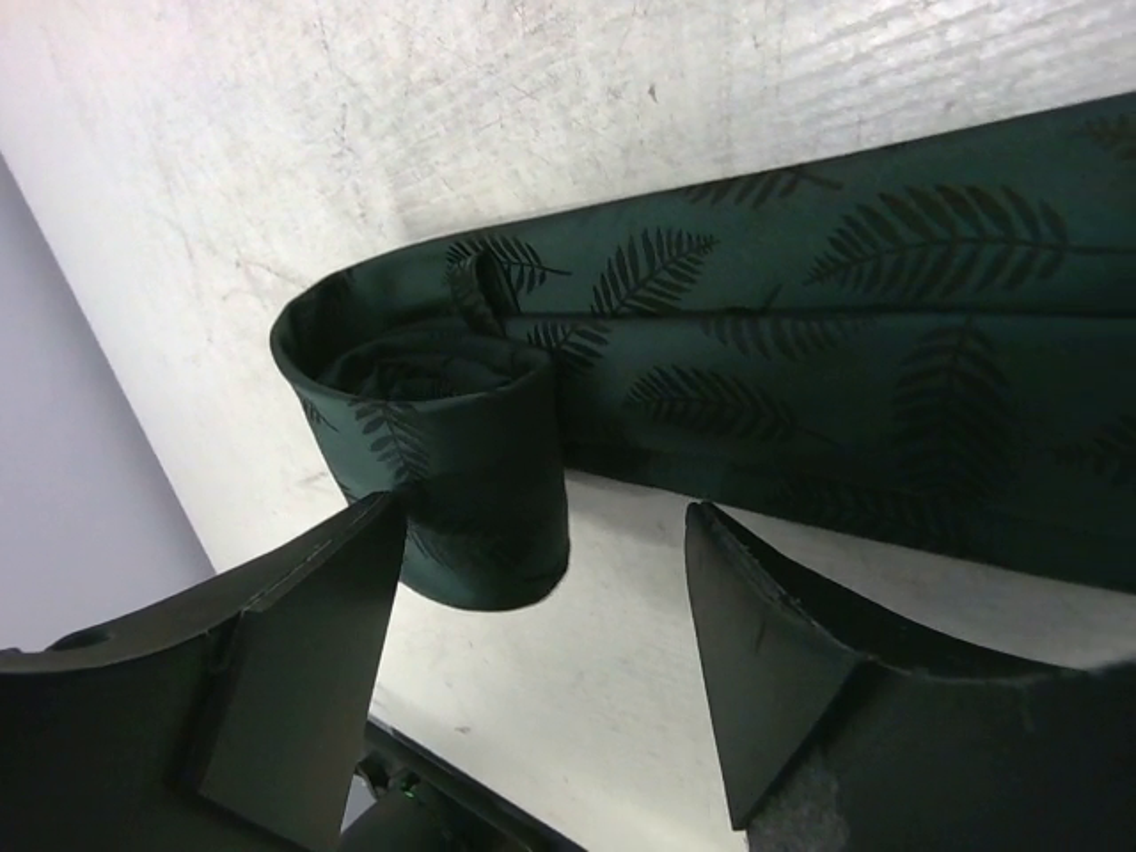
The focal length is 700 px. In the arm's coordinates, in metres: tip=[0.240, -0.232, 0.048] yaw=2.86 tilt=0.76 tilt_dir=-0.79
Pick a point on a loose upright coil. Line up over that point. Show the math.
Loose upright coil: pixel (453, 453)
Spot straight below the gripper: (617, 461)
Error right in the picture ≈ -0.012 m
Error up in the picture ≈ 0.016 m
Picture right, in the arm's axes = (cos(yaw), sin(yaw)) = (cos(2.86), sin(2.86)) = (-0.961, 0.278)
Picture up, in the arm's axes = (-sin(yaw), cos(yaw)) = (-0.278, -0.961)
Move = error right · picture right + error up · picture up = -0.012 · (-0.961, 0.278) + 0.016 · (-0.278, -0.961) = (0.007, -0.019) m
Target = tip + move = (0.240, -0.232) + (0.007, -0.019) = (0.247, -0.251) m
Distance to move = √(0.007² + (-0.019)²) = 0.02025 m
Lined up before moving (within 0.02 m)? 0.02025 ≥ 0.02, so no
